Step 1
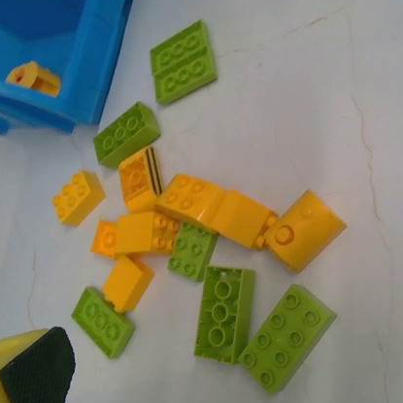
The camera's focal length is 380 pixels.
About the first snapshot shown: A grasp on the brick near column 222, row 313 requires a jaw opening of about 0.04 m.
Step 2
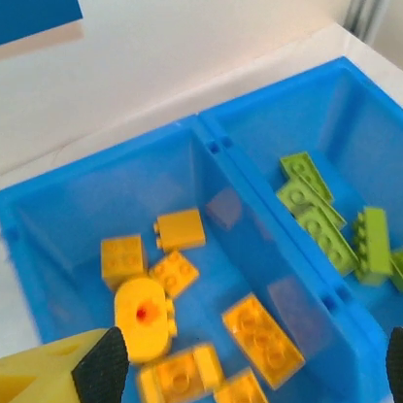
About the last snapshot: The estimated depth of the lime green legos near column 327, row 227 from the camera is 0.35 m.
